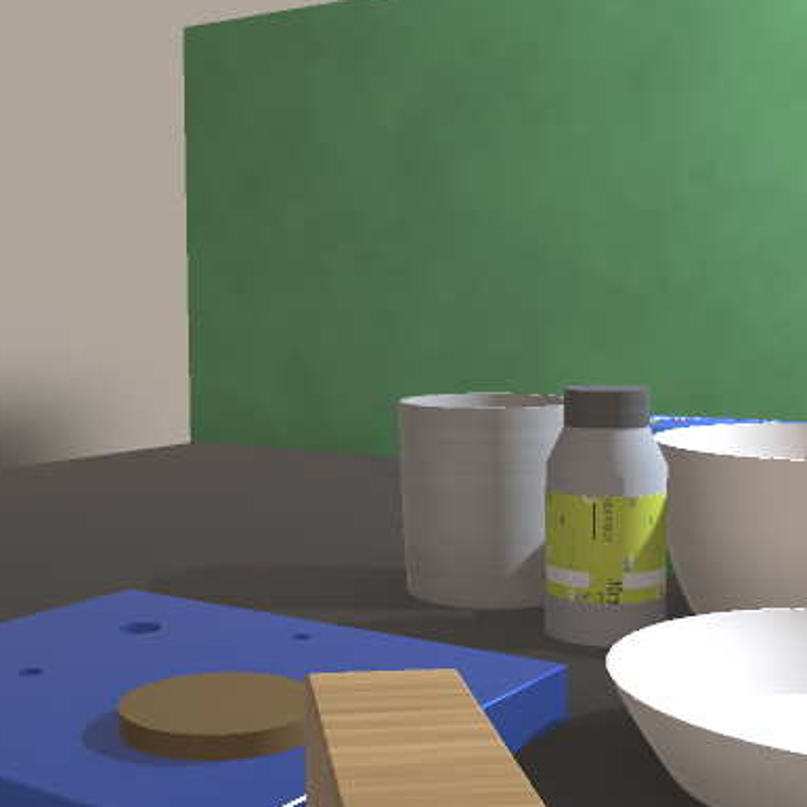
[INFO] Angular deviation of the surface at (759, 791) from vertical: 32 deg
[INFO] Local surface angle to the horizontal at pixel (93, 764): 0 deg
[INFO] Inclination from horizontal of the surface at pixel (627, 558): 90 deg
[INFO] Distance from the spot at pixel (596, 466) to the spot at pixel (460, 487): 7.1 cm
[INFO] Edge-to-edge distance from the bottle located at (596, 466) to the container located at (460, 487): 1.9 cm
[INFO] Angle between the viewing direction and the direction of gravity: 85 deg
